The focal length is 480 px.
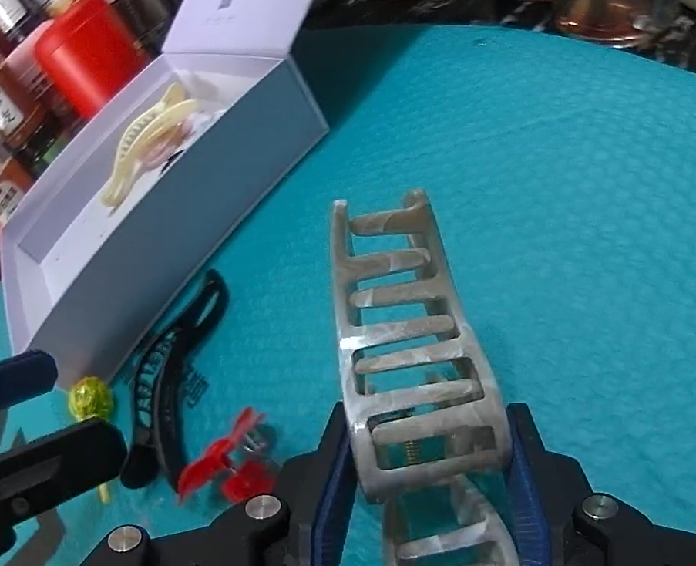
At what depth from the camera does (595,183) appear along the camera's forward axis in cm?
17.0

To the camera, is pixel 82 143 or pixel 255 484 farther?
pixel 82 143

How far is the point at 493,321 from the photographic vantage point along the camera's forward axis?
6.44 inches

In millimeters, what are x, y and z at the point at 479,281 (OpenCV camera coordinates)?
(49, 0, 175)

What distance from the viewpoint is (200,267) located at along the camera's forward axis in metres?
0.262

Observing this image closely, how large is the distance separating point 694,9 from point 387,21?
25.5 centimetres

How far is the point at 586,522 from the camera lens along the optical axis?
0.217 feet

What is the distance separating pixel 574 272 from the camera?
157 millimetres

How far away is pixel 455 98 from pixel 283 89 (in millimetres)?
95

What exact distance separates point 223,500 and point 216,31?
0.299m

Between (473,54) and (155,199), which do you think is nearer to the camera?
(155,199)

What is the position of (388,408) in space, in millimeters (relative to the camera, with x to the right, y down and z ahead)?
(8, 27, 99)

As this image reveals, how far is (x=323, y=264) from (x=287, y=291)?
0.021 m

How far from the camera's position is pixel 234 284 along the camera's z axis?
0.240 m

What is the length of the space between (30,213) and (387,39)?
1.106 ft

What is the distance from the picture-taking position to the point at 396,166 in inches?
9.11

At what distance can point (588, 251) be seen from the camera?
15.8 centimetres

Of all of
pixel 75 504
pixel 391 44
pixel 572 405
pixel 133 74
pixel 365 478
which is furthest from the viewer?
pixel 133 74

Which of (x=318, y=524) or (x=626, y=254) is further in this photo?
(x=626, y=254)

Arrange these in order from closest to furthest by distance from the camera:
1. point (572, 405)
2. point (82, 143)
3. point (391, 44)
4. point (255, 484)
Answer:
point (572, 405) → point (255, 484) → point (391, 44) → point (82, 143)

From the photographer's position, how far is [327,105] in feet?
0.965

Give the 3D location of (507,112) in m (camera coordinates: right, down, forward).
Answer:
(0.076, -0.084, 0.213)
